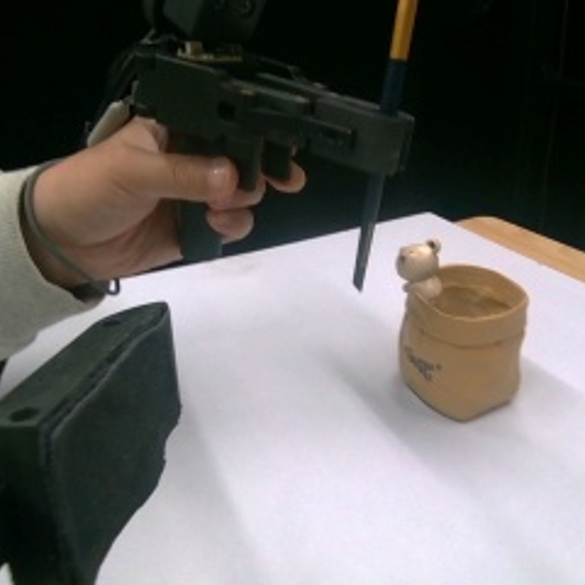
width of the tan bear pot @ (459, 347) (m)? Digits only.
0.077
